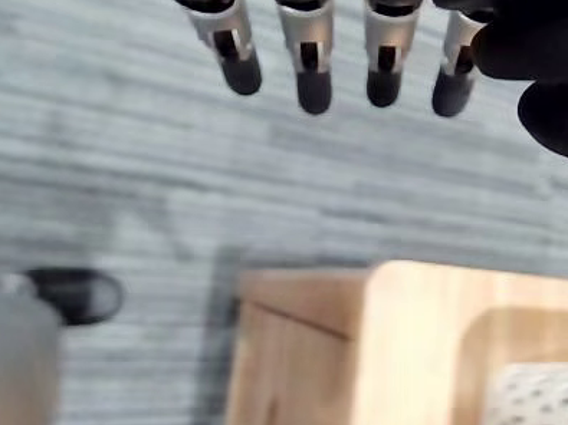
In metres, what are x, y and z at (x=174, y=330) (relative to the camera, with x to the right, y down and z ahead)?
(-0.136, 0.150, 0.575)

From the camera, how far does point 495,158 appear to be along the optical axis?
2.422 feet

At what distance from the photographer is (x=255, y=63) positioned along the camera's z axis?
17.4cm

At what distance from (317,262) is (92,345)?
295 mm

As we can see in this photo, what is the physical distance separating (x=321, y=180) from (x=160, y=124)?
0.760ft

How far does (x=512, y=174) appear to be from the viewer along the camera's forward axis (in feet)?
2.445

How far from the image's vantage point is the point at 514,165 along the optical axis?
74.9 cm

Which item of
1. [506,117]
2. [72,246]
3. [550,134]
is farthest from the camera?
[506,117]

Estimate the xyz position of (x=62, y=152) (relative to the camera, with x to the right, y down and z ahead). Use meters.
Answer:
(-0.265, -0.073, 0.573)

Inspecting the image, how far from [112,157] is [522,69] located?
585mm

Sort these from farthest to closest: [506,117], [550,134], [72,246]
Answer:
[506,117] > [72,246] > [550,134]

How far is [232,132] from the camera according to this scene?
62.5 cm

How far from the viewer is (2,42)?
1.881ft

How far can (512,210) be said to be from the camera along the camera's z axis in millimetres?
735

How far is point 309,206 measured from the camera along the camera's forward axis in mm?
639

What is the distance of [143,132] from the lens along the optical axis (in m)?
0.598

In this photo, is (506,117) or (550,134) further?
(506,117)

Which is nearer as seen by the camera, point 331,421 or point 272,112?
point 331,421

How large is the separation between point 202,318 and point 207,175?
0.189 meters

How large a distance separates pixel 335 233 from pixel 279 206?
9.3 cm

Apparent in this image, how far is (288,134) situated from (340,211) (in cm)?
13.8

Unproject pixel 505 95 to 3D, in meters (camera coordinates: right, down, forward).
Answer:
(0.410, -0.218, 0.761)
